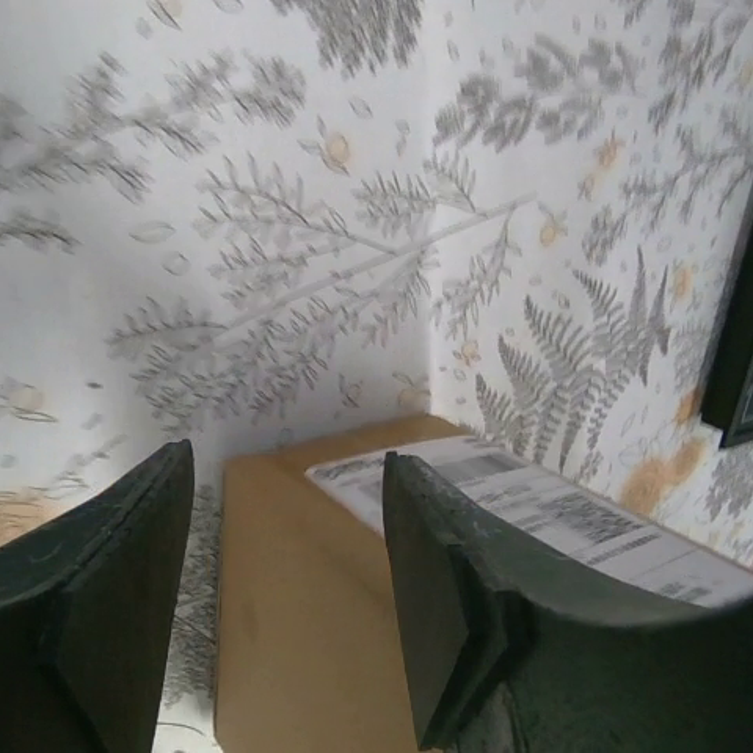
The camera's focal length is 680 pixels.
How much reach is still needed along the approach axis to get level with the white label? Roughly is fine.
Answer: Around 10mm forward.
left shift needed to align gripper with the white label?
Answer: no
